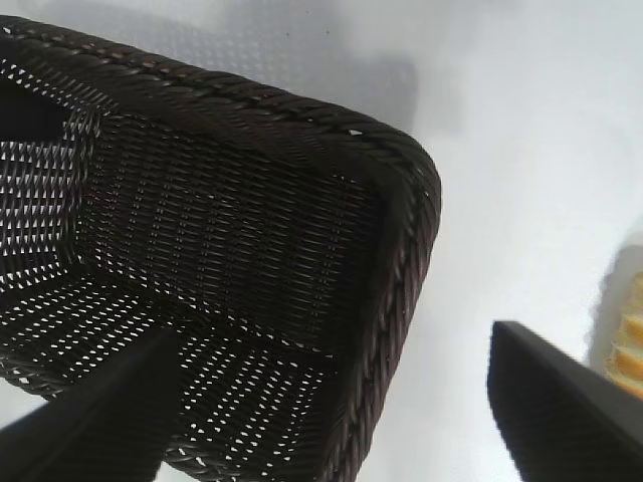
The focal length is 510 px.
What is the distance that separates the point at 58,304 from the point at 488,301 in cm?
26.8

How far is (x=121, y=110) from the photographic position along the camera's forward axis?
0.35 metres

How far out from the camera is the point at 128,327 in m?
0.33

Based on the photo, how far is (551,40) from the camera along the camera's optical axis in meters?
0.28

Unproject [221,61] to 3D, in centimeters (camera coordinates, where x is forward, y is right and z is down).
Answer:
(33.6, -6.7, -10.9)

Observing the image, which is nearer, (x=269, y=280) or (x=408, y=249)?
(x=408, y=249)

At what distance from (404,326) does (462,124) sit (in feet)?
0.45

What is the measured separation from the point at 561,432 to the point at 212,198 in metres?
0.28

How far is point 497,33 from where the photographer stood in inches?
11.13

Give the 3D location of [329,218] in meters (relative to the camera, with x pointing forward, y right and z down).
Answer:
(0.316, 0.003, -0.007)

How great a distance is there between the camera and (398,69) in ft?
0.99

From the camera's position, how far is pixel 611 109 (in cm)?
26.7

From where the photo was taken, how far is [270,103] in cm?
22.1

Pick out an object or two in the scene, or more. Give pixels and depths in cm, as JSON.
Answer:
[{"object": "loaf", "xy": [627, 335], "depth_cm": 24.9}]

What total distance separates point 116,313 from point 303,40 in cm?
21.3

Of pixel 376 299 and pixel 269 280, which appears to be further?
pixel 269 280

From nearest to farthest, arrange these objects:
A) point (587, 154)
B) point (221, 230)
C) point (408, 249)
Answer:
1. point (408, 249)
2. point (587, 154)
3. point (221, 230)

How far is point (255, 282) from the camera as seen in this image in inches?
13.12
